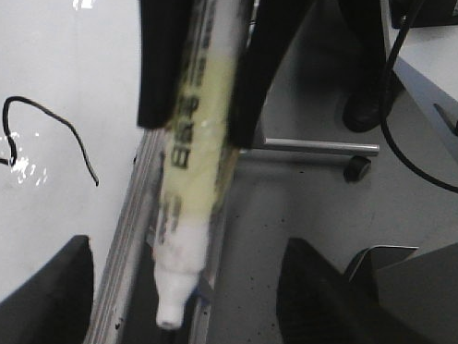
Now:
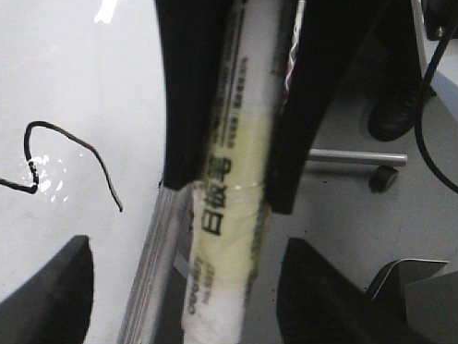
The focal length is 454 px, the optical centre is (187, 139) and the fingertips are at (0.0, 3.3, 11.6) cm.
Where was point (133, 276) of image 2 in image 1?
[109, 247]
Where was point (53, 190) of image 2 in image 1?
[31, 163]
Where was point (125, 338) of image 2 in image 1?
[101, 305]
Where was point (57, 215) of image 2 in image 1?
[35, 187]
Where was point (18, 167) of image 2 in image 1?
out of view
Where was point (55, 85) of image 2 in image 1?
[33, 62]
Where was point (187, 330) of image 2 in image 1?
[157, 259]
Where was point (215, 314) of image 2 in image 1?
[181, 242]
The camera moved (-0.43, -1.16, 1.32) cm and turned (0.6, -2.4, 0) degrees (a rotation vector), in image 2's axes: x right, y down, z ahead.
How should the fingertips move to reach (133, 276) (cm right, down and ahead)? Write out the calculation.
Match in image 1: (109, 247)
Lens distortion: small
With the camera's turn undone = (109, 247) rotated by (-0.6, 2.4, 0) degrees = (128, 251)
Shift in y = 251 - 276 = -25 px
Pixels from centre = 251 - 139 = 112 px
Depth = (focal length × move down - pixels from centre × move ahead) / shift = (454 × (-1.16) - 112 × 1.32) / (-25) = (-526.64 - 147.84) / (-25) = -674.48 / (-25) = 27.0 cm
Right of the camera = (x - centre x) × depth / focal length = (133 - 187) × 27.0 / 454 = -3.2 cm
Down from the camera = (y - centre y) × depth / focal length = (276 - 139) × 27.0 / 454 = 8.1 cm
From the fingertips = (right, down, depth) - fingertips = (-3.2, 8.1, 27.0) - (0.0, 3.3, 11.6) = (-3.2, 4.8, 15.4) cm
Would closing now pinch that exact spot? no
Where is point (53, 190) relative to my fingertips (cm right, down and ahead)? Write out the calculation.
Match in image 1: (31, 163)
Lens distortion: small
With the camera's turn undone = (31, 163) rotated by (-0.6, 2.4, 0) degrees = (52, 167)
Shift in y = 167 - 190 = -23 px
Pixels from centre = 167 - 139 = 28 px
Depth = (focal length × move down - pixels from centre × move ahead) / shift = (454 × (-1.16) - 28 × 1.32) / (-23) = (-526.64 - 36.96) / (-23) = -563.6 / (-23) = 24.5 cm
Right of the camera = (x - centre x) × depth / focal length = (53 - 187) × 24.5 / 454 = -7.2 cm
Down from the camera = (y - centre y) × depth / focal length = (190 - 139) × 24.5 / 454 = 2.8 cm
From the fingertips = (right, down, depth) - fingertips = (-7.2, 2.8, 24.5) - (0.0, 3.3, 11.6) = (-7.2, -0.5, 12.9) cm
Would closing now pinch that exact spot? no
